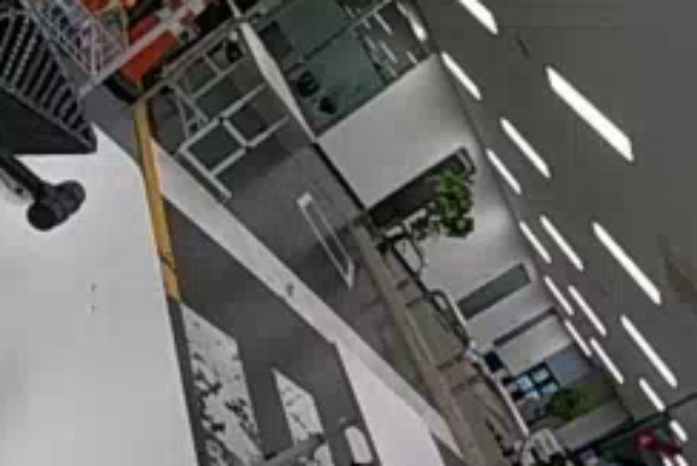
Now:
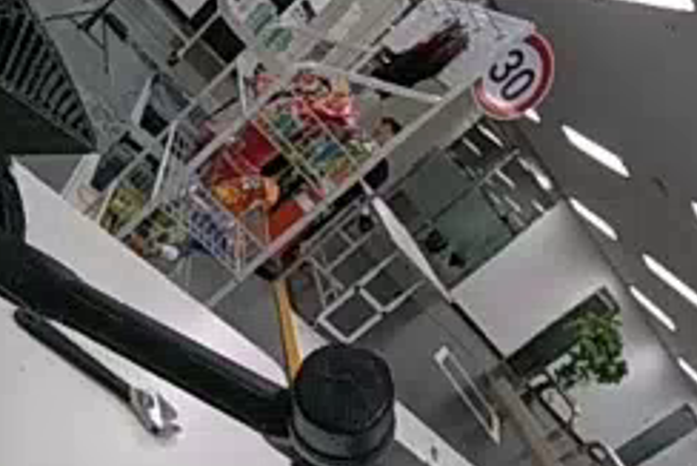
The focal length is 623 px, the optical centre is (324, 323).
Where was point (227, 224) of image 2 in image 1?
[81, 22]
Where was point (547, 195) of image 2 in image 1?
[420, 46]
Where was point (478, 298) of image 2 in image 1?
[344, 148]
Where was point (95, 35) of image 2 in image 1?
out of view
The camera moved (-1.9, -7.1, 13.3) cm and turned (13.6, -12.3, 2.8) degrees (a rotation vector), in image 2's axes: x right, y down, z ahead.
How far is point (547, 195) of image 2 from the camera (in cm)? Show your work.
Same point in image 1: (420, 46)
Lens distortion: small
Without the rotation = (420, 46) rotated by (-13.6, 12.3, -2.8) degrees = (541, 192)
Shift in x = 541 - 547 = -6 px, too small to triangulate
Depth by eye: about 602.3 cm
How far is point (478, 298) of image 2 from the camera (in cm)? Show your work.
Same point in image 1: (344, 148)
Lens distortion: small
Without the rotation = (344, 148) rotated by (-13.6, 12.3, -2.8) degrees = (473, 294)
Shift in x = 473 - 478 = -5 px, too small to triangulate
Depth by eye: about 626.4 cm
